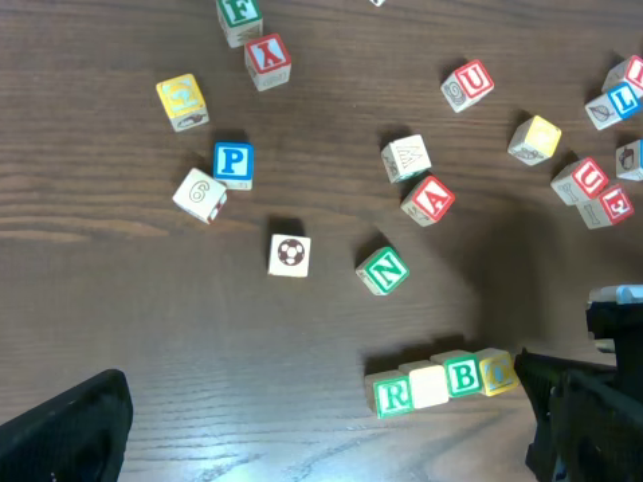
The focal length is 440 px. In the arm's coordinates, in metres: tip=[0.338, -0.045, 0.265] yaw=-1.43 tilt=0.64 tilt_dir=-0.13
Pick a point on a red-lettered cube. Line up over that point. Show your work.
Red-lettered cube: pixel (431, 199)
Spot straight below the gripper: (269, 333)
Offset right in the image ≈ 0.129 m
Offset up in the image ≈ 0.112 m
Image right, in the arm's axes = (cos(yaw), sin(yaw)) = (cos(-1.43), sin(-1.43)) = (0.140, -0.990)
Image up, in the arm's axes = (-sin(yaw), cos(yaw)) = (0.990, 0.140)
Move = offset right * image right + offset up * image up = 0.129 * (0.140, -0.990) + 0.112 * (0.990, 0.140) = (0.129, -0.112) m
Goal = tip + move = (0.338, -0.045) + (0.129, -0.112) = (0.467, -0.157) m
Length of the move = sqrt(0.129^2 + (-0.112)^2) = 0.171 m
Already lined up (within 0.02 m)? 0.171 >= 0.02, so no
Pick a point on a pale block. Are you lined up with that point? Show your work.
Pale block: pixel (290, 247)
Spot straight below the gripper: (269, 333)
Offset right in the image ≈ 0.013 m
Offset up in the image ≈ 0.067 m
Image right, in the arm's axes = (cos(yaw), sin(yaw)) = (cos(-1.43), sin(-1.43)) = (0.140, -0.990)
Image up, in the arm's axes = (-sin(yaw), cos(yaw)) = (0.990, 0.140)
Move = offset right * image right + offset up * image up = 0.013 * (0.140, -0.990) + 0.067 * (0.990, 0.140) = (0.068, -0.003) m
Goal = tip + move = (0.338, -0.045) + (0.068, -0.003) = (0.406, -0.048) m
Length of the move = sqrt(0.068^2 + (-0.003)^2) = 0.068 m
Lined up (within 0.02 m)? 0.068 >= 0.02, so no
